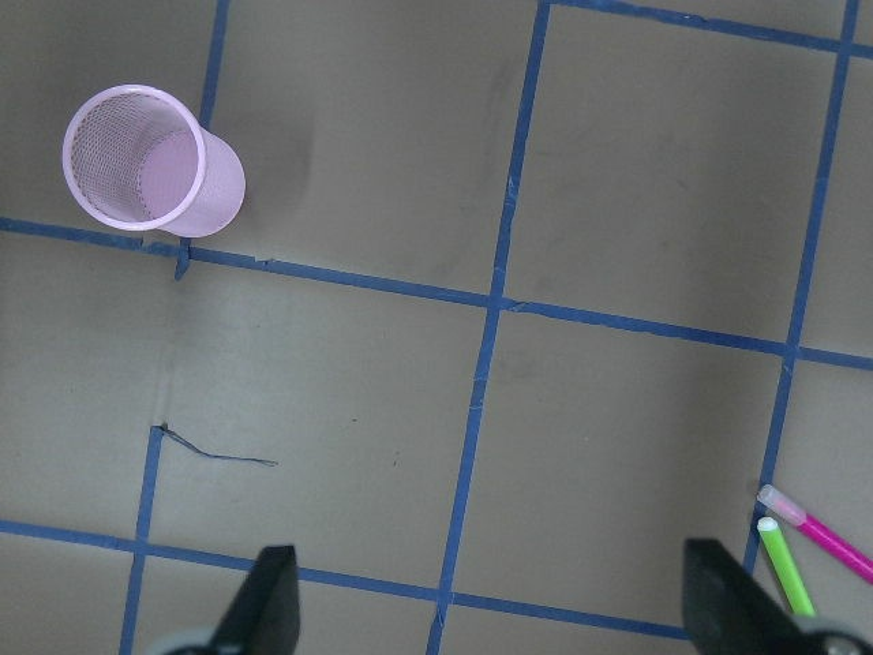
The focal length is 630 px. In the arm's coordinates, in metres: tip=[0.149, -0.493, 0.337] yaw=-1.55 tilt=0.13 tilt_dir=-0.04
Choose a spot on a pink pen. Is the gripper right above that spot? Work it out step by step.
Pink pen: pixel (771, 497)
Spot straight below the gripper: (453, 407)
Gap right in the picture ≈ 0.247 m
Gap up in the picture ≈ -0.075 m
Picture right, in the arm's axes = (cos(yaw), sin(yaw)) = (cos(-1.55), sin(-1.55)) = (0.021, -1.000)
Picture up, in the arm's axes = (-sin(yaw), cos(yaw)) = (1.000, 0.021)
Move = gap right × picture right + gap up × picture up = 0.247 × (0.021, -1.000) + (-0.075) × (1.000, 0.021) = (-0.070, -0.249) m
New position = tip + move = (0.149, -0.493) + (-0.070, -0.249) = (0.079, -0.742) m
Length of the move = √((-0.070)² + (-0.249)²) = 0.259 m
Lined up (within 0.02 m)? 0.259 ≥ 0.02, so no
